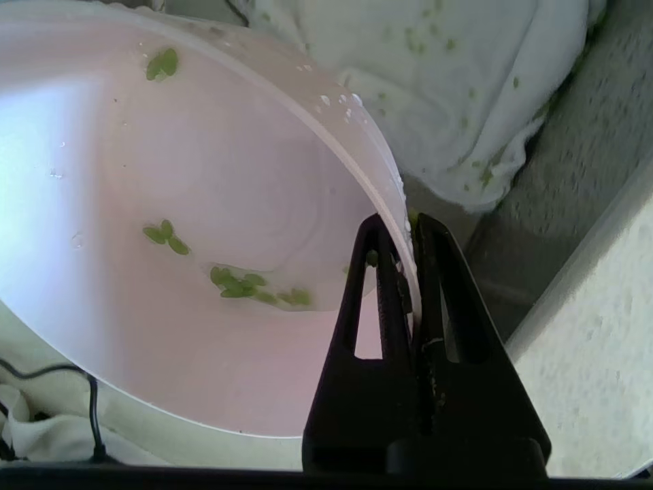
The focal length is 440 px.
From the lens, the surface at (186, 161) is about 15.5 cm away.
The camera sees the surface at (164, 311) at a depth of 16.6 cm.
In this image, the depth of the surface at (151, 229) is roughly 16.6 cm.
The surface at (273, 271) sits 17.5 cm from the camera.
The depth of the surface at (237, 184) is 16.0 cm.
